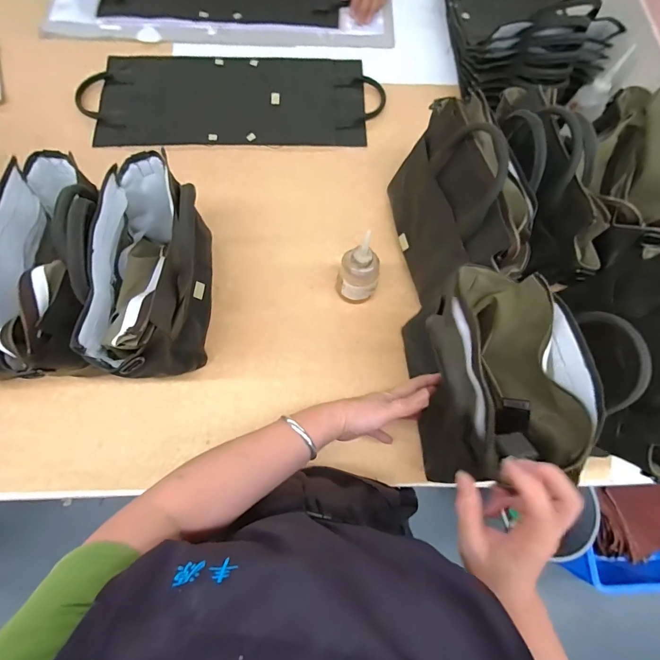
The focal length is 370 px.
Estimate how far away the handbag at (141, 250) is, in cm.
50.8
